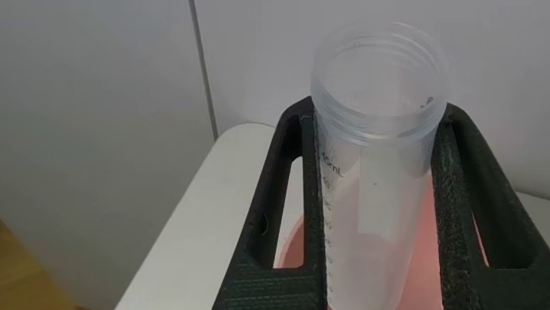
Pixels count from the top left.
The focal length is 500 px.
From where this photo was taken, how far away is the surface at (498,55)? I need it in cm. 28.5 centimetres.
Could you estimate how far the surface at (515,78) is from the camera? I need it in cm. 29.2 centimetres.
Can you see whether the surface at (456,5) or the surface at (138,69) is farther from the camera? The surface at (138,69).
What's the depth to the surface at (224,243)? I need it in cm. 36.7 centimetres.
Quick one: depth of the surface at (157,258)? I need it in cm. 36.2 centimetres.
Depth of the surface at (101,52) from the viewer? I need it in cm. 40.9 centimetres.
